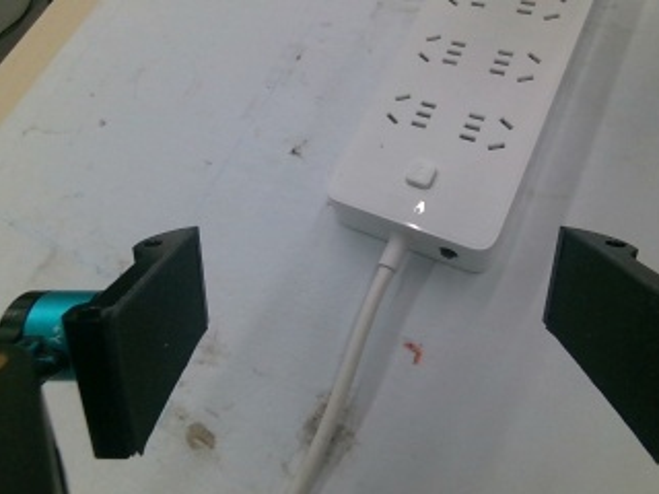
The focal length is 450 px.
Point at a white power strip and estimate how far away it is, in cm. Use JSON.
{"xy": [425, 182], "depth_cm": 20.8}
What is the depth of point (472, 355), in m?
0.205
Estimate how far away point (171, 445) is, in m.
0.219
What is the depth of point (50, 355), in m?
0.074
